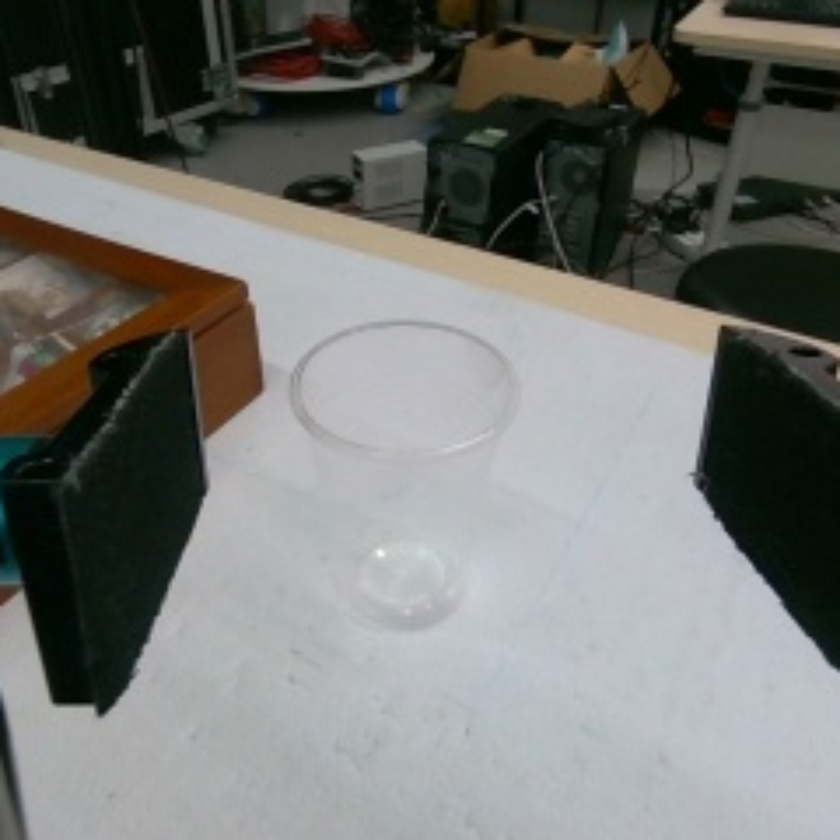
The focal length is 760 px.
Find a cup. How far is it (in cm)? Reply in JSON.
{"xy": [404, 393], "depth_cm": 27.1}
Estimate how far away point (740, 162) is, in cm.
158.6
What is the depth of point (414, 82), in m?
3.140
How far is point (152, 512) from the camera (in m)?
0.095
